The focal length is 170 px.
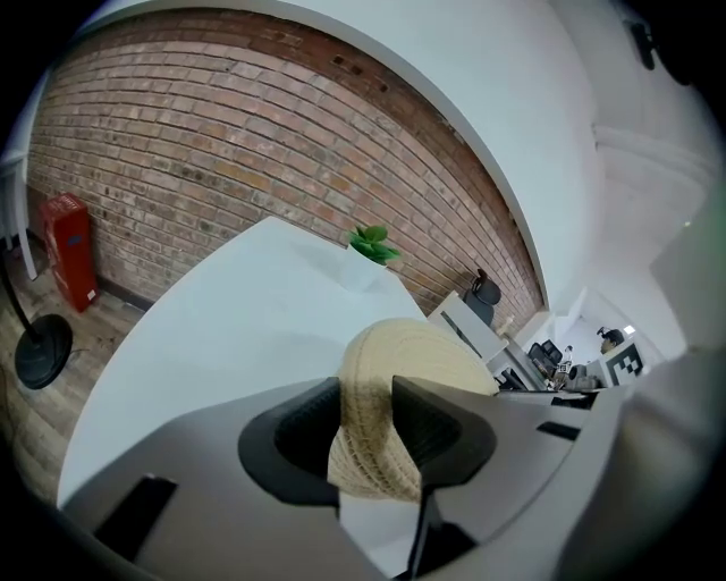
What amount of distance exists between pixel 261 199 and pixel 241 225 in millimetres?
131

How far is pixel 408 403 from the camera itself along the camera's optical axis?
9.0 centimetres

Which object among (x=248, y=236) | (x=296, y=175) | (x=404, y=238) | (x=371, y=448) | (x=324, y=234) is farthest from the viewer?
(x=404, y=238)

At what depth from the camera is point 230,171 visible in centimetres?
43.3

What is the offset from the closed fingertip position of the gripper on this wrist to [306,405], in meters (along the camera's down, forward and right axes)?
(0.004, -0.035, -0.037)

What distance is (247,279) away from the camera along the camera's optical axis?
0.265m

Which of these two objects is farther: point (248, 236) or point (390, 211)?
point (390, 211)

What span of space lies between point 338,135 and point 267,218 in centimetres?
38.5

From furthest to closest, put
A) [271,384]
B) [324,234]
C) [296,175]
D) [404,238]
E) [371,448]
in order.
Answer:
[404,238] → [324,234] → [296,175] → [271,384] → [371,448]

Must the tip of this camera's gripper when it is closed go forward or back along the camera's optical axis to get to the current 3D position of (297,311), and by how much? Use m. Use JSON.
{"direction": "forward", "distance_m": 0.168}

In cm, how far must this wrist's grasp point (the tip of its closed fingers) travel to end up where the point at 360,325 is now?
23.7

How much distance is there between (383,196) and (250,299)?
616 millimetres

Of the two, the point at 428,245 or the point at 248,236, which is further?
the point at 428,245

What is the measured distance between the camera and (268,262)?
0.336 metres

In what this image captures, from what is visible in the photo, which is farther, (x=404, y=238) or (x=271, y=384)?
(x=404, y=238)

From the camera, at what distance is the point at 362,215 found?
2.157ft

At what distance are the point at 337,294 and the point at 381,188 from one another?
19.23 inches

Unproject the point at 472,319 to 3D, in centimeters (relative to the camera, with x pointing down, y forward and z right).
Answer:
(12.3, 70.1, 48.9)

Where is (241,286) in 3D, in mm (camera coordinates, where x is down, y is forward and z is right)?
(-10, 245, -203)

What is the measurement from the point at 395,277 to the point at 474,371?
2.065ft

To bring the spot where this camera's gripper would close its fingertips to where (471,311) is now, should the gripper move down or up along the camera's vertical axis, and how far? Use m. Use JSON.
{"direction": "down", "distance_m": 0.035}

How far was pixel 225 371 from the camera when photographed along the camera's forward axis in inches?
5.55

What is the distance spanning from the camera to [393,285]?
2.165 ft

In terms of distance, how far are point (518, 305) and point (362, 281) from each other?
6.678ft

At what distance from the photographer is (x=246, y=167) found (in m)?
0.445

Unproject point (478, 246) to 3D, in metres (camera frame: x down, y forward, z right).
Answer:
(-0.274, 0.899, 0.677)

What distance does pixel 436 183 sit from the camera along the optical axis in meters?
0.642
